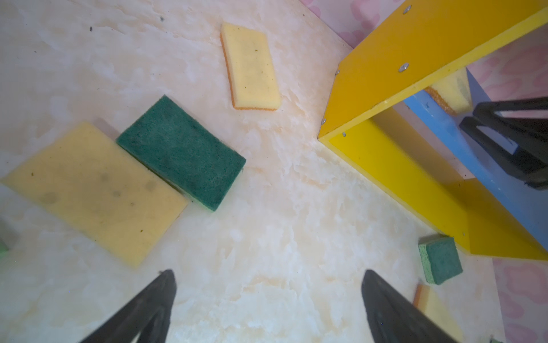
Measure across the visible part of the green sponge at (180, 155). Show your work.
True size ≈ 6.8 cm
Opposite edges: (163, 178), (203, 127)
Apparent size = √((203 - 163)² + (178 - 127)²) = 65 px
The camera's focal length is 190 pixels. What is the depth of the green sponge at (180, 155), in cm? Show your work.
Depth = focal length · true size / apparent size = 190 · 6.8 / 65 = 19.9 cm
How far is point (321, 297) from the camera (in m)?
0.27
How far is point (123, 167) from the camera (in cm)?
17.8
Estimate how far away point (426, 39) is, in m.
0.21
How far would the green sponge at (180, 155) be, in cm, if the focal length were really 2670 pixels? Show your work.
Depth = focal length · true size / apparent size = 2670 · 6.8 / 65 = 279.3 cm
